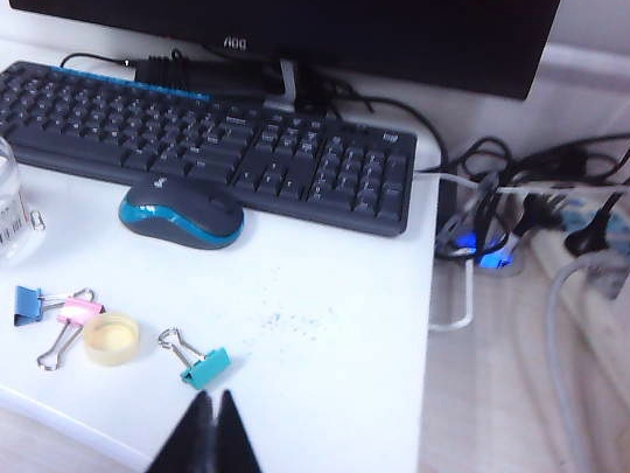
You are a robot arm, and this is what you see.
Could you figure out which of the yellow cap near (110, 338) and the mouse near (180, 210) is farther away? the mouse
Longest side of the mouse near (180, 210) — how long? Round it. around 9 centimetres
Does the mouse near (180, 210) stretch wider than 2 centimetres? Reply YES or NO. YES
Please tell me the depth of the pink clip near (79, 311) as seen from the camera. Round it. around 34 centimetres
What's the length of the vector from the mouse near (180, 210) to the blue clip near (27, 304)? Round it. around 12 centimetres
I'd like to know the width of the yellow cap near (110, 338). Round it. around 3 centimetres
